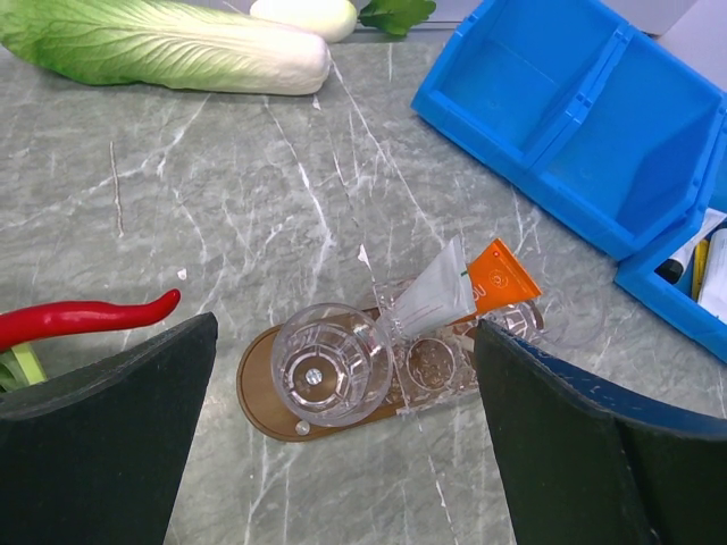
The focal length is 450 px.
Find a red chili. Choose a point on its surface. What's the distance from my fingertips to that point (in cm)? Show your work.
Where the fingertips would meet: pixel (344, 328), depth ≈ 14.9 cm
Red chili: pixel (28, 324), depth ≈ 26.6 cm
Forward = object depth − fingertip depth = 26.6 − 14.9 = 11.7 cm
Right of the fingertips ≈ -19.6 cm
Down from the fingertips ≈ 1.2 cm
Total distance = √(forward² + right² + down²) = √(11.7² + (-19.6)² + 1.2²) = 22.9 cm
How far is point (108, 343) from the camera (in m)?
0.38
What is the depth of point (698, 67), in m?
0.72
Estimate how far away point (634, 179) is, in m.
0.59
